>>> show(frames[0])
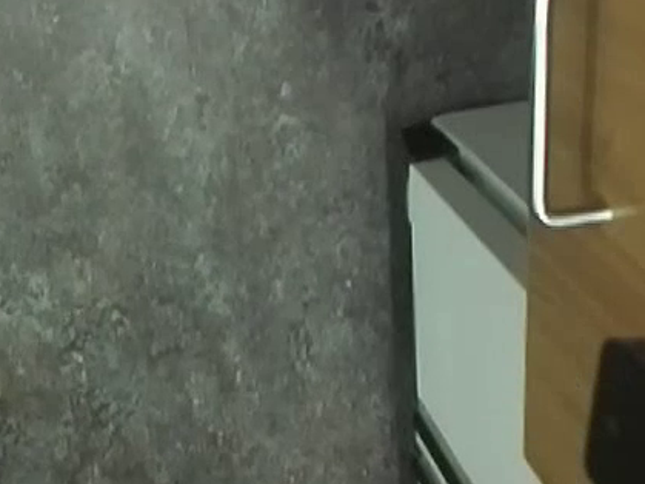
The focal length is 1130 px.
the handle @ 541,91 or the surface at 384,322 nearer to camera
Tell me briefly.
The handle @ 541,91.

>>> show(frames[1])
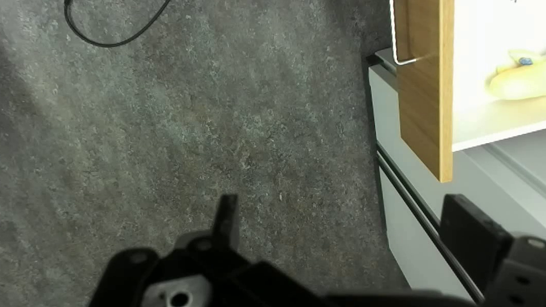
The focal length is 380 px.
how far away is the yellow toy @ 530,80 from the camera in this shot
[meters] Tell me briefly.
Around 0.59 m.

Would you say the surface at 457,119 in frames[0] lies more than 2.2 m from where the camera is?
nope

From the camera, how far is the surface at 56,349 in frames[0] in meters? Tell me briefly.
Roughly 1.40 m from the viewpoint.

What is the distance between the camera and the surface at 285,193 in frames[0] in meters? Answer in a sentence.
The surface at 285,193 in frames[0] sits about 1.37 m away.

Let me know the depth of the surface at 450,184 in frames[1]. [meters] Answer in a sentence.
I'd say 0.89 m.

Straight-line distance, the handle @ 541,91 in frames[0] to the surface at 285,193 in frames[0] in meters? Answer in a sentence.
I get 0.92 m.

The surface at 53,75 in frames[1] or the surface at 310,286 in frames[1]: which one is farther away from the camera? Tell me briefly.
Farther: the surface at 310,286 in frames[1]

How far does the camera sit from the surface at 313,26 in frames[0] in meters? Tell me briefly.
Approximately 1.28 m.

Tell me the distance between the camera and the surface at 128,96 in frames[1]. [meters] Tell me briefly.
Roughly 1.39 m.

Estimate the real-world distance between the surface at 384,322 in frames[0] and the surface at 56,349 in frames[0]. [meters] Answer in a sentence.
I'd say 0.41 m.

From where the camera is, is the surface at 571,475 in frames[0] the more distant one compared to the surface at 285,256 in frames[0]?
nope

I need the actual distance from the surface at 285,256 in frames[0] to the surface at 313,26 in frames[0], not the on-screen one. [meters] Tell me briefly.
~0.29 m

